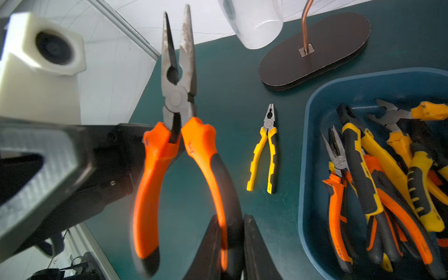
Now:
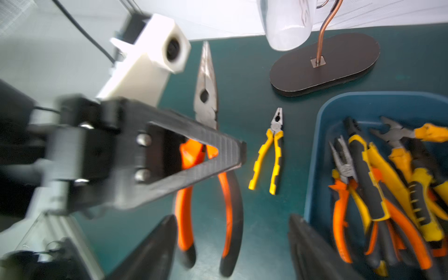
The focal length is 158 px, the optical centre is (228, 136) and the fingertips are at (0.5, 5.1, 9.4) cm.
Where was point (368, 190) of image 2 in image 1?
[360, 182]
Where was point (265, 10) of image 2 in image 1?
[232, 12]
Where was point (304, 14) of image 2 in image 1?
[275, 7]
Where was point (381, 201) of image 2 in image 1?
[374, 193]
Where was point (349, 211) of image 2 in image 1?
[349, 206]
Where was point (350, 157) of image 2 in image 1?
[342, 148]
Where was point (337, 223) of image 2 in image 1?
[332, 220]
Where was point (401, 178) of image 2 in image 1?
[399, 164]
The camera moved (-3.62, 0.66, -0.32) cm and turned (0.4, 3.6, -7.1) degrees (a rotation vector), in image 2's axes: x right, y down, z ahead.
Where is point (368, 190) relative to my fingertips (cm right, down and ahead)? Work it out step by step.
Match in image 1: (360, 182)
Lens distortion: small
Corrected for the turn = (360, 182) rotated by (-0.4, -3.6, 7.1) degrees = (338, 196)
Parallax in x = 338 - 368 = -30 px
Pixels from centre = 338 - 228 = 110 px
Depth = (focal length * move right - pixels from centre * move ahead) / parallax = (158 * (-3.62) - 110 * (-0.32)) / (-30) = (-571.96 - (-35.2)) / (-30) = -536.76 / (-30) = 17.9 cm
Right of the camera ~ 16.0 cm
Down from the camera ~ 5.8 cm
From the fingertips = (right, down, depth) - fingertips = (16.0, 5.8, 17.9) - (0.5, 5.1, 9.4) = (15.5, 0.7, 8.5) cm
Between the fingers? no
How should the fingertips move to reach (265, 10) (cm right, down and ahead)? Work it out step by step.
Match in image 1: (232, 12)
Lens distortion: small
Corrected for the turn = (232, 12) rotated by (-0.4, -3.6, 7.1) degrees = (237, 15)
Parallax in x = 237 - 265 = -28 px
Pixels from centre = 237 - 228 = 9 px
Depth = (focal length * move right - pixels from centre * move ahead) / parallax = (158 * (-3.62) - 9 * (-0.32)) / (-28) = (-571.96 - (-2.88)) / (-28) = -569.08 / (-28) = 20.3 cm
Right of the camera ~ 4.8 cm
Down from the camera ~ -15.2 cm
From the fingertips = (right, down, depth) - fingertips = (4.8, -15.2, 20.3) - (0.5, 5.1, 9.4) = (4.3, -20.3, 10.9) cm
Between the fingers? no
